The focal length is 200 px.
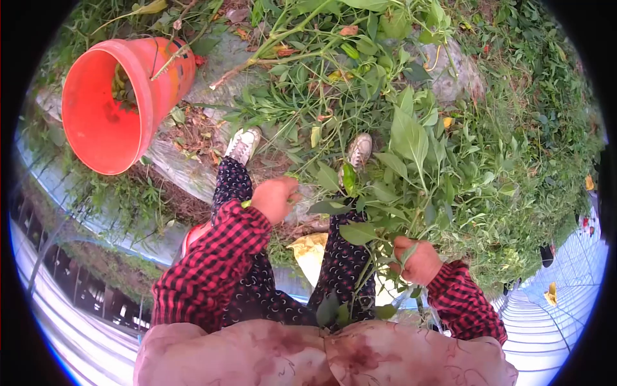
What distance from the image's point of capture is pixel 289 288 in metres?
1.243

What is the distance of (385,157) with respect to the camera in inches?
15.17

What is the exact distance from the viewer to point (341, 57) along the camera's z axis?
18.97 inches

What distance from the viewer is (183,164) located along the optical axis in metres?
0.709

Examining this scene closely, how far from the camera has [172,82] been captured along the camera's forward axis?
12.83 inches

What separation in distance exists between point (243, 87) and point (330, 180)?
38.3 cm

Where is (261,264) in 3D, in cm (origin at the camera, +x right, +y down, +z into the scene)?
(-11.9, 16.7, 44.2)

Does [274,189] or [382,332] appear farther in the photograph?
[274,189]

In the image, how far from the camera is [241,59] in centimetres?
45.7

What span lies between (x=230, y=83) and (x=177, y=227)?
882mm

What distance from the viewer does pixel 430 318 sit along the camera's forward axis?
0.386m

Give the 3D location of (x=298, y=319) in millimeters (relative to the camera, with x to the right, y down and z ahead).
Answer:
(-27, 259, 351)

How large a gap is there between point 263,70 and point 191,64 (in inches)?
9.24

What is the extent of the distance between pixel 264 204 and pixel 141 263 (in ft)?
7.294

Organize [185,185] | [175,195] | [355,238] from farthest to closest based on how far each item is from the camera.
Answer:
[175,195]
[185,185]
[355,238]

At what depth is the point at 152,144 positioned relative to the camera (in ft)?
2.023

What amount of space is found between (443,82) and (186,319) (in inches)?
35.14

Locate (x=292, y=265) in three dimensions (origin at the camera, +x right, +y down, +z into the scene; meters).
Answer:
(-0.118, 0.450, 1.205)

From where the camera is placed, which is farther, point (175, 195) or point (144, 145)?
point (175, 195)

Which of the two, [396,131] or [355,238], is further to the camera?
[355,238]

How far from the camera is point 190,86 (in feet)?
1.625

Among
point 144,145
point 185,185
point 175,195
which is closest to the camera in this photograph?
point 144,145

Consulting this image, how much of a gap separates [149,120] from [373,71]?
60.4cm
